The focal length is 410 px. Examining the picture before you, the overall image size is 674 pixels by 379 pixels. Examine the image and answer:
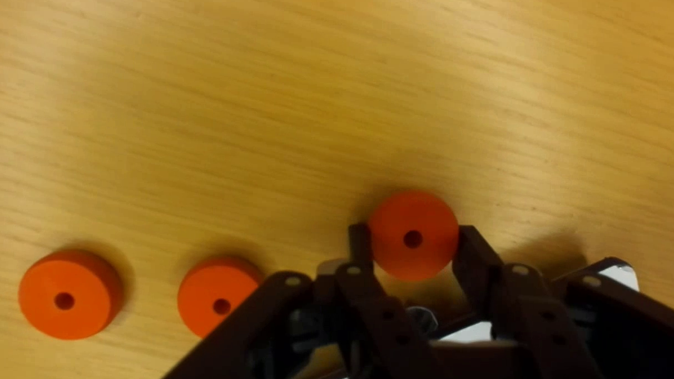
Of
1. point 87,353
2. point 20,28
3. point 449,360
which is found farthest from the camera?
point 87,353

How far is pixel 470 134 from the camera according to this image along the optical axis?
16.7 cm

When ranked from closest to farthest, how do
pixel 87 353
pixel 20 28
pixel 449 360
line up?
pixel 449 360
pixel 20 28
pixel 87 353

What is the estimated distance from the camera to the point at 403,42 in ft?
0.514

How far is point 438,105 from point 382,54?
30mm

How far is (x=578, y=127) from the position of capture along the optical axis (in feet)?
0.554

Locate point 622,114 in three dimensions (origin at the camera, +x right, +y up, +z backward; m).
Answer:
(0.118, 0.031, -0.169)

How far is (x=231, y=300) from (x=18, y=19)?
0.422ft

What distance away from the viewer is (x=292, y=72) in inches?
6.17

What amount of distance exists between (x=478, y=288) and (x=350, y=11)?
0.110 meters

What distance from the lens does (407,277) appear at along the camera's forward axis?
0.512 feet

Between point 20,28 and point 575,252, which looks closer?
point 20,28

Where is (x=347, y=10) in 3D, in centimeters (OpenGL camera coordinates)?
(0.4, 6.7, -15.3)

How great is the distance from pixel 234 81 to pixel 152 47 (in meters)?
0.031

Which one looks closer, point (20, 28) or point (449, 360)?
point (449, 360)

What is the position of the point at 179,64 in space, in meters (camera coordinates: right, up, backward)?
(-0.059, 0.047, -0.153)

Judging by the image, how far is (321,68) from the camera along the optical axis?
157 millimetres

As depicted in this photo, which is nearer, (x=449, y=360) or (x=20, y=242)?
(x=449, y=360)

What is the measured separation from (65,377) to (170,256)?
3.00 inches

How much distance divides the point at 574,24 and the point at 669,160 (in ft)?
0.244

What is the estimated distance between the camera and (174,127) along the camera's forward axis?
15.9 centimetres

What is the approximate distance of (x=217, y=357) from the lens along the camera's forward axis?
8.9cm

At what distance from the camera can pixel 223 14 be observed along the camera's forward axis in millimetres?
150
